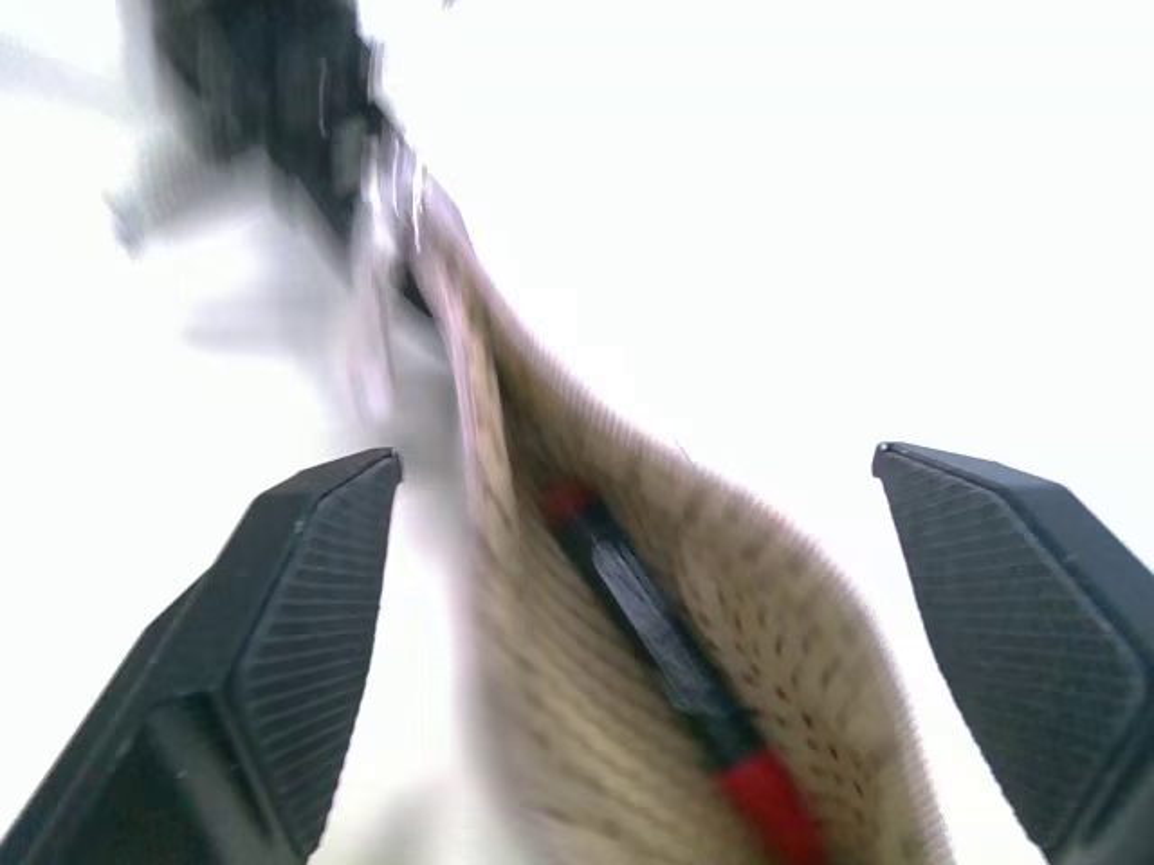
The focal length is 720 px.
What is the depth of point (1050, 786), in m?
0.066
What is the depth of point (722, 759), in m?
0.165
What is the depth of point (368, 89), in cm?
17.5
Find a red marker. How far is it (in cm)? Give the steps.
Pixel: (751, 773)
Opposite edges: (665, 693), (712, 662)
Size in pixels = √((712 - 665)² + (693 - 662)²) = 56 px
Physical size ≈ 1.3 cm
Depth = focal length × physical size / size in pixels = 720 × 1.3 / 56 = 16.7 cm
